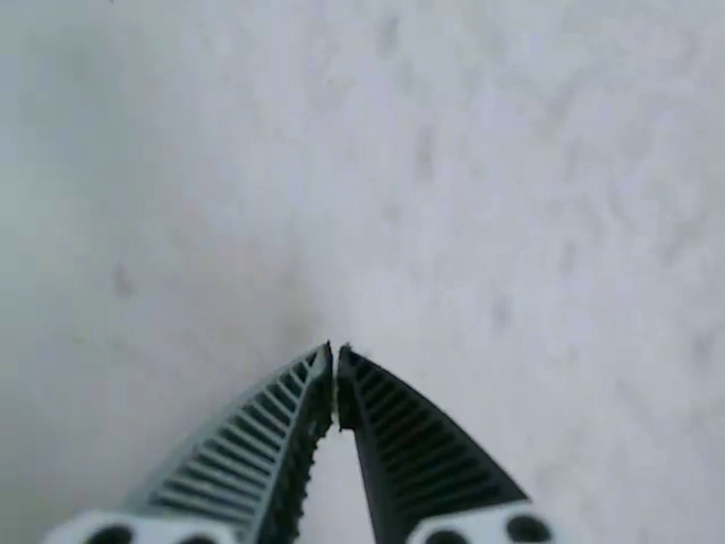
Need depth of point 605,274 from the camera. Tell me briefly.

About 13.6 cm from the camera.

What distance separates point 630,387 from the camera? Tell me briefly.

13.4 cm from the camera.

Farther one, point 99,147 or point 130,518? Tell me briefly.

Point 99,147 is more distant.

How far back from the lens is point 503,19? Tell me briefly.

Somewhere near 14.1 cm.

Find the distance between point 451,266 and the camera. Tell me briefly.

The depth is 14.1 cm.

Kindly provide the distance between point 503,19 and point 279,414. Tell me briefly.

About 11.9 cm.

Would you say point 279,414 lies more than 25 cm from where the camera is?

no

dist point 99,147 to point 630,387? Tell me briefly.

It comes to 16.5 cm.

